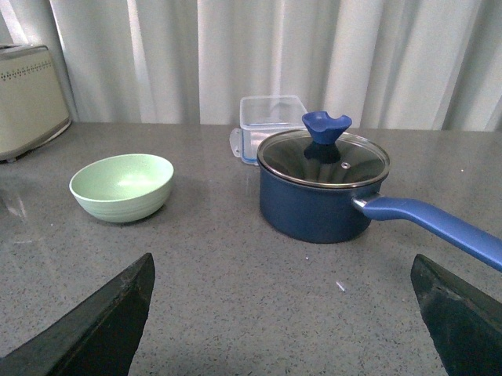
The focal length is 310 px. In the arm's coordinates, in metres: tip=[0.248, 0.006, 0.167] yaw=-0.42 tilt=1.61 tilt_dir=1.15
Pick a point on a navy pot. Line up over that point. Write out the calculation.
Navy pot: at (314, 204)
Going straight down, the gripper lands: below the image
Error right in the image ~ 0.062 m
Error up in the image ~ 0.235 m
Image right, in the arm's axes = (cos(yaw), sin(yaw)) = (cos(-0.42), sin(-0.42)) = (0.913, -0.408)
Image up, in the arm's axes = (-sin(yaw), cos(yaw)) = (0.408, 0.913)
Move = error right * image right + error up * image up = 0.062 * (0.913, -0.408) + 0.235 * (0.408, 0.913) = (0.152, 0.189) m
Goal = tip + move = (0.248, 0.006) + (0.152, 0.189) = (0.400, 0.195) m
Length of the move = sqrt(0.152**2 + 0.189**2) = 0.243 m
Lined up before the move (within 0.02 m)? 0.243 >= 0.02, so no
